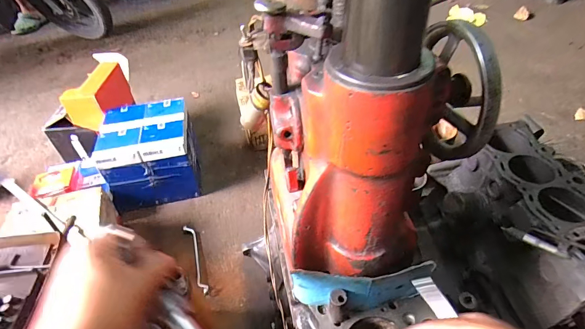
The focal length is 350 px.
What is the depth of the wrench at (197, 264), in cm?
91.7
